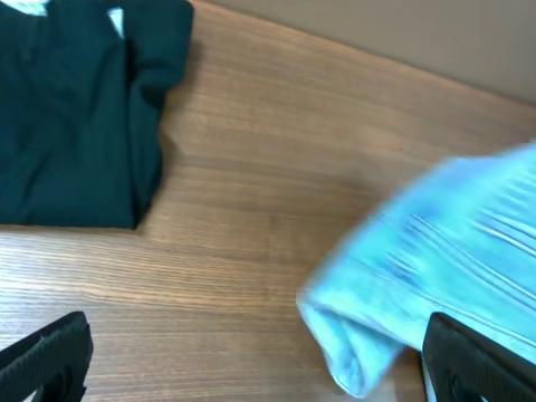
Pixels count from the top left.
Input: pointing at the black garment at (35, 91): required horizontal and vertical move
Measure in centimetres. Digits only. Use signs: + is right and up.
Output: (-20.1, 2.0)
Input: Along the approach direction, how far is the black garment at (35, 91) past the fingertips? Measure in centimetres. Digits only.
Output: 26.0
